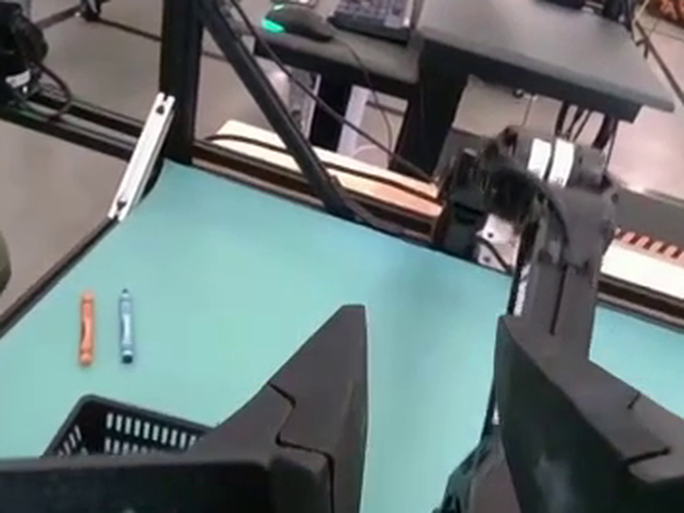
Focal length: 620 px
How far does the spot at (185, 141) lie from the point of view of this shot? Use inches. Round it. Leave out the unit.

30

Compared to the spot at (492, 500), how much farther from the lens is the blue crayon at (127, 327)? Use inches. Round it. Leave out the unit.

11

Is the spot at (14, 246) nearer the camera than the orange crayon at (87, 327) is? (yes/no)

no

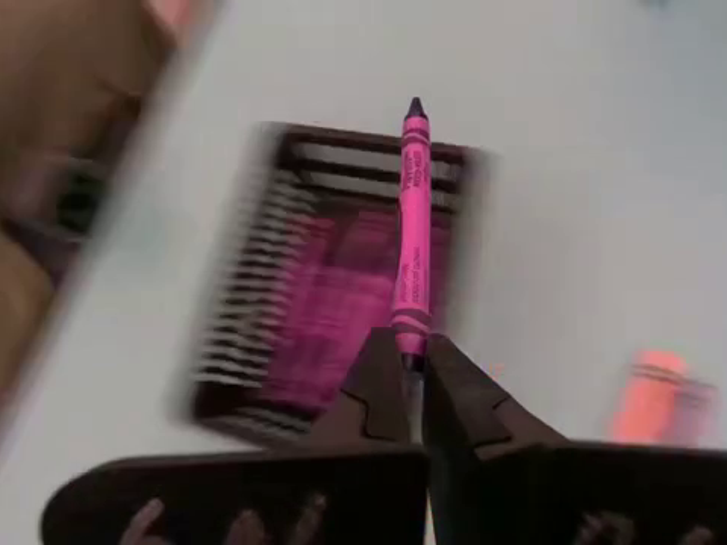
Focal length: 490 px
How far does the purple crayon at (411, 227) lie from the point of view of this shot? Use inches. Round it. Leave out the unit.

5

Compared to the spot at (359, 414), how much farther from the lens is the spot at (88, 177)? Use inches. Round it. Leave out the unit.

9

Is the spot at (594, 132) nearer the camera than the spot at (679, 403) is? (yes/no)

no

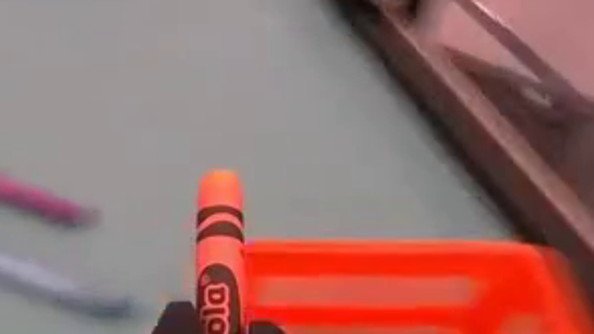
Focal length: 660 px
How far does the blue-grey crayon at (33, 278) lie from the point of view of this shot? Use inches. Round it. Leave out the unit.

9

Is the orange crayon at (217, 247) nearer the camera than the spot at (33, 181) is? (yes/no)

yes

